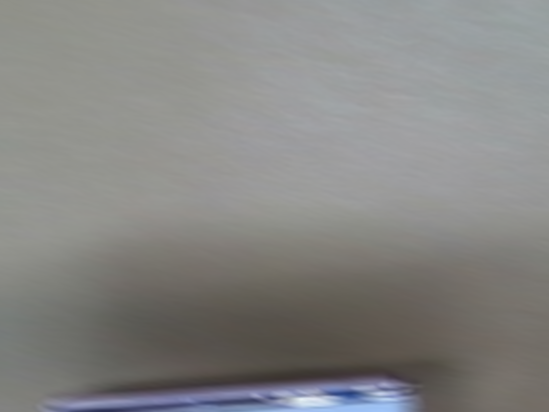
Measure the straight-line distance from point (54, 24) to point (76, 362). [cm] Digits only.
7.2
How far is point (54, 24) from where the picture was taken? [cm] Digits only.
15.1
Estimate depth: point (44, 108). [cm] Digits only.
15.2
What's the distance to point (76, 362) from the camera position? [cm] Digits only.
15.2
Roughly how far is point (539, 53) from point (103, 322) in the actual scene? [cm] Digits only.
10.6
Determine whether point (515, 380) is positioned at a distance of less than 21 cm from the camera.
yes
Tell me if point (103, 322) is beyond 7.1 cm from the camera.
yes
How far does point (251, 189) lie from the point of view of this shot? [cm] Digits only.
14.7
